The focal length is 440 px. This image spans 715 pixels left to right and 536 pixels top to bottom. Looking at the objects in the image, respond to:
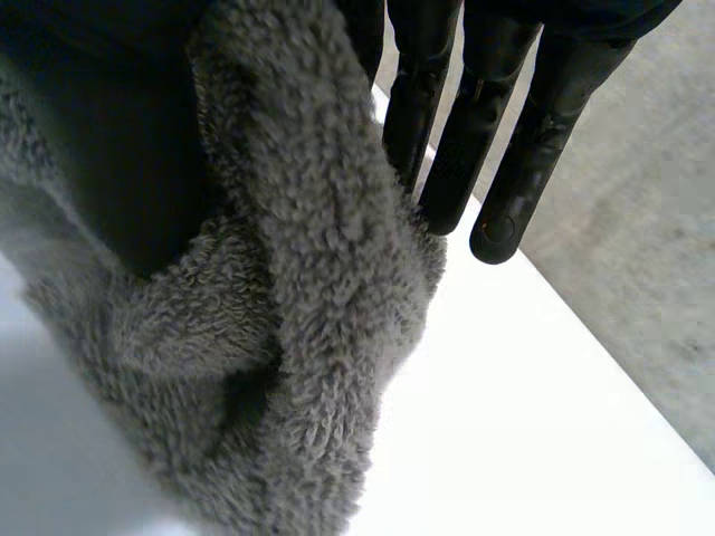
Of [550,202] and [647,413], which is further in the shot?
[550,202]

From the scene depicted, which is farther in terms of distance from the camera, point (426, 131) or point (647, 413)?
point (647, 413)

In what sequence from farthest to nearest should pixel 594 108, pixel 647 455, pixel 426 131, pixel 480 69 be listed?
pixel 594 108
pixel 647 455
pixel 426 131
pixel 480 69

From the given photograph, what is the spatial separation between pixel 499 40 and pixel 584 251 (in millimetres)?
546

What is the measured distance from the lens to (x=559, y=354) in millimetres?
376

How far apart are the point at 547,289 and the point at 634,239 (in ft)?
0.399

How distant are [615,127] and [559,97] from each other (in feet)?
1.828

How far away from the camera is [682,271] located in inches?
20.30

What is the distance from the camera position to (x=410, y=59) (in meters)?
0.128

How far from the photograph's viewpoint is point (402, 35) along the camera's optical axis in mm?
122

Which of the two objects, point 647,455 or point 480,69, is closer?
point 480,69

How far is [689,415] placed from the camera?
50.5cm

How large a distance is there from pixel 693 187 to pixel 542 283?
20.1 centimetres

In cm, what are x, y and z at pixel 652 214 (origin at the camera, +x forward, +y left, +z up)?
(53.5, -36.7, 6.1)

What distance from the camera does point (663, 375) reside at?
52.2cm

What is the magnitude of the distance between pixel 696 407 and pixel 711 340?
79mm

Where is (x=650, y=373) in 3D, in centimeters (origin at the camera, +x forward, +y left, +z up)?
(52.9, -36.1, -13.3)

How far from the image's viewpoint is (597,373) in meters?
0.430

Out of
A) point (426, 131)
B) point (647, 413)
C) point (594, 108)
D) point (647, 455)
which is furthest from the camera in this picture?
point (594, 108)

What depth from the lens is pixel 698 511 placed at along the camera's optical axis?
342 mm

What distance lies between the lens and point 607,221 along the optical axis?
564 millimetres

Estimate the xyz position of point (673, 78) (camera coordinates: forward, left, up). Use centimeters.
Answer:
(52.9, -38.8, 22.5)

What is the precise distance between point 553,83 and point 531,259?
1.818 ft
